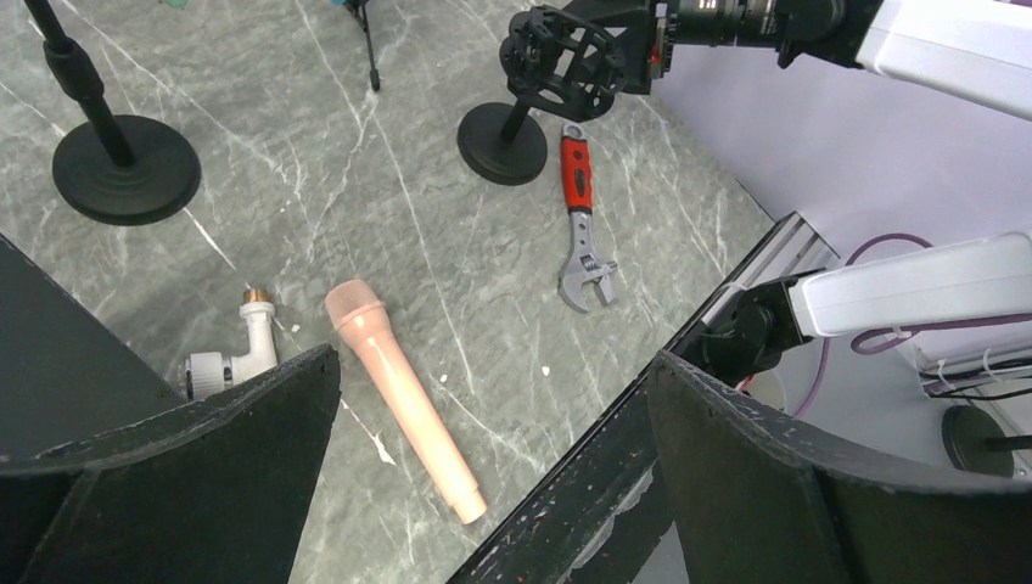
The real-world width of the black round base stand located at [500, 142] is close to 109 mm.
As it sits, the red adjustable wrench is 16 mm tall.
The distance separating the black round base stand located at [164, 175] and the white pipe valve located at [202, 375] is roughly 197 mm.
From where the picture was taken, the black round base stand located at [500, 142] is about 609 mm away.
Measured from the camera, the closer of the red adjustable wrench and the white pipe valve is the white pipe valve.
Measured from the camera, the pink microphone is 452 mm away.
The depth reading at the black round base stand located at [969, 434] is 689 mm.
